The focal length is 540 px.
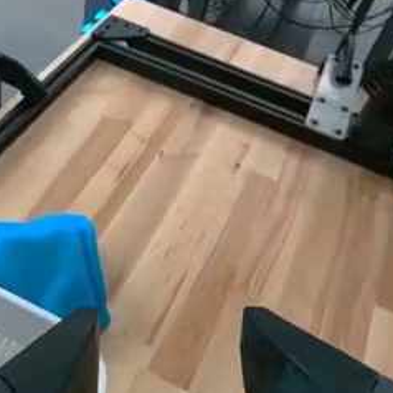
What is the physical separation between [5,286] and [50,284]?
0.036 m

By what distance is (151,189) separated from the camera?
58.2 centimetres

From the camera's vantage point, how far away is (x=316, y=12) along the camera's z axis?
2724 millimetres

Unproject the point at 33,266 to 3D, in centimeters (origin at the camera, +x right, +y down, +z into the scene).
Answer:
(-13.1, 5.6, 41.4)

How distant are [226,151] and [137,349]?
295 millimetres

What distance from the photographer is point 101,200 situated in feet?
1.807

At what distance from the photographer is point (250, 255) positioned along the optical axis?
21.69 inches

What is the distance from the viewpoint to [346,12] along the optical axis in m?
2.754

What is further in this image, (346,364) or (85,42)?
(85,42)

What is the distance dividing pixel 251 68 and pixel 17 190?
40.2 centimetres

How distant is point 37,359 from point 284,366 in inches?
1.50

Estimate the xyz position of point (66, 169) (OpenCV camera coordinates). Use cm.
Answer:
(-14.0, -2.9, 56.8)

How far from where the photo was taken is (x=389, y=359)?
505 mm

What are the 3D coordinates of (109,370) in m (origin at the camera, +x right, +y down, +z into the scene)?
(-0.071, 0.142, 0.422)

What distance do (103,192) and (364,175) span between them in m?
0.327

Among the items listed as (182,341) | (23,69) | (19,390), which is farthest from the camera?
(23,69)

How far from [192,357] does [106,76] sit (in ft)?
1.310

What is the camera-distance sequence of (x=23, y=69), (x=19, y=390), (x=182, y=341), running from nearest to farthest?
(x=19, y=390)
(x=182, y=341)
(x=23, y=69)

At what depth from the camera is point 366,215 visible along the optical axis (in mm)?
637

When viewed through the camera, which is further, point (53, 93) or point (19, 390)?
point (53, 93)

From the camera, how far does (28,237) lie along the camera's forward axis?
0.419 meters

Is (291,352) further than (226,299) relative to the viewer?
No

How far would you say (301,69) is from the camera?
2.668 ft
